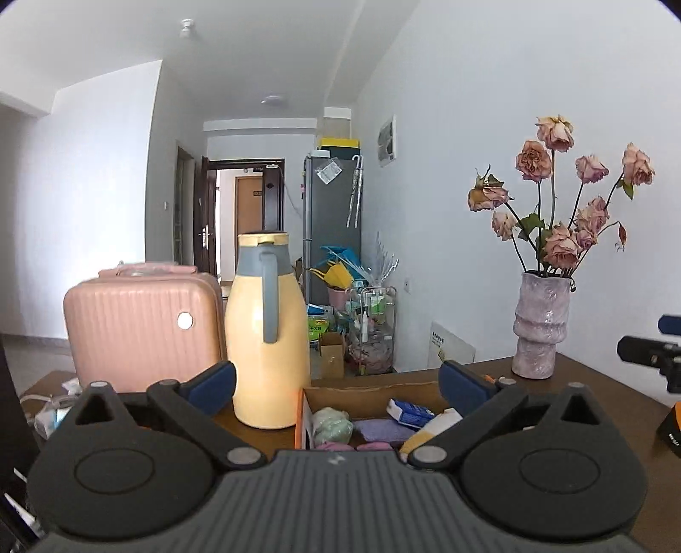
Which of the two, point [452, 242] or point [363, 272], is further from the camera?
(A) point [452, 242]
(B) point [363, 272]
(B) point [363, 272]
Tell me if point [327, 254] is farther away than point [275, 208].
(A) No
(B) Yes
(A) No
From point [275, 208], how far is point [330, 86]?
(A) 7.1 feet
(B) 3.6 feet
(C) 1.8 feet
(A) 7.1 feet
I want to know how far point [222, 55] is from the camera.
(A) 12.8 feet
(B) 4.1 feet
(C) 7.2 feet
(C) 7.2 feet
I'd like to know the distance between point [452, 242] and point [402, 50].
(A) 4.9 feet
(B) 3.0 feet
(A) 4.9 feet
